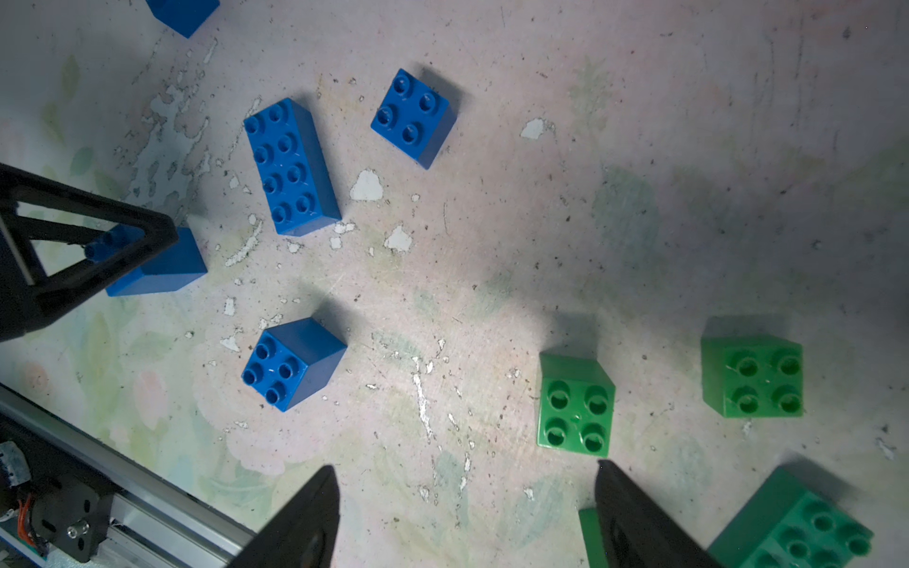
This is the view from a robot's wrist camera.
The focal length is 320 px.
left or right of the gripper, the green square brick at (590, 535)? right
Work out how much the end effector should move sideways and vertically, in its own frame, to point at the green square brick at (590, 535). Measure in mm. right 70 millimeters / down 98 millimeters
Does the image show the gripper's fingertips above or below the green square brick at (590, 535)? above
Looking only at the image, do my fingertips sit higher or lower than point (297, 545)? higher
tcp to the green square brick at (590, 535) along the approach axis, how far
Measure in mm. 37 millimeters
